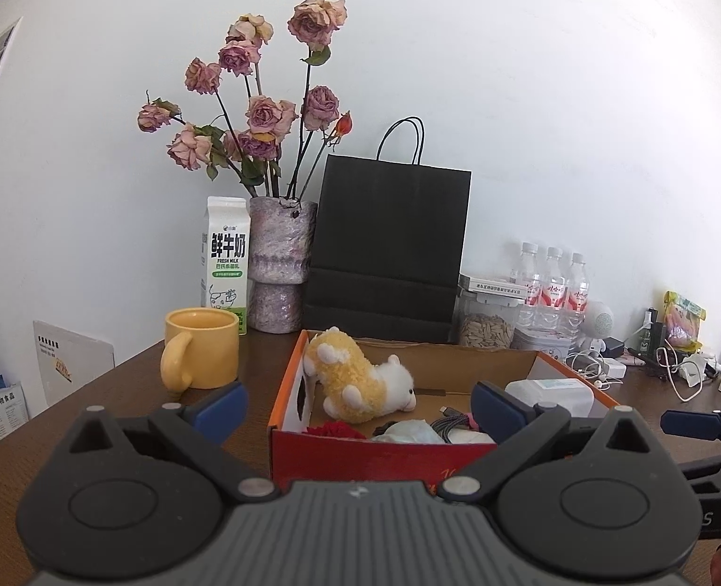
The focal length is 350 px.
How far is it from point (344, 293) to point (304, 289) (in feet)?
0.271

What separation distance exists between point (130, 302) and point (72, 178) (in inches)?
17.02

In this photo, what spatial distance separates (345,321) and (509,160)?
0.470m

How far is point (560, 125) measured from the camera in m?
0.627

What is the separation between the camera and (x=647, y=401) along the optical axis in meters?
0.438

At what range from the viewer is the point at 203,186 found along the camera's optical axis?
2.283ft

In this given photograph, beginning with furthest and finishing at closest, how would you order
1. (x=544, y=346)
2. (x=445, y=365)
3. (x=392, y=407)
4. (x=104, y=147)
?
(x=104, y=147), (x=544, y=346), (x=445, y=365), (x=392, y=407)

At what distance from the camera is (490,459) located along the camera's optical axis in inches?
2.58

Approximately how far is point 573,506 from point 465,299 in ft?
1.854

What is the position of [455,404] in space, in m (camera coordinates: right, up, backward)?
(0.122, -0.142, -0.426)

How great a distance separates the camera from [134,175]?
0.701 meters

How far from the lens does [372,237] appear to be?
1.933 ft

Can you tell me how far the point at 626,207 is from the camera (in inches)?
25.35

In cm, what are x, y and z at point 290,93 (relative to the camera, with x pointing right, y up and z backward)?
(-14.8, 42.4, -65.2)

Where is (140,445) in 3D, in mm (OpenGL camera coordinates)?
(-60, -41, -76)

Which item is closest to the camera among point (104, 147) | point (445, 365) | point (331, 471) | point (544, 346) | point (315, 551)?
point (315, 551)

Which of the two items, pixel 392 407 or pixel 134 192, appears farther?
pixel 134 192

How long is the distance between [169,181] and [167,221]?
0.309ft

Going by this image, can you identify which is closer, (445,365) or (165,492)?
(165,492)

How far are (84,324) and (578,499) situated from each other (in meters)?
1.105

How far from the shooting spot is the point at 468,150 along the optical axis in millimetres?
653

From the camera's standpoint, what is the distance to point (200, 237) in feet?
2.345

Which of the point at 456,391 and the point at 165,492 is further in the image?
the point at 456,391
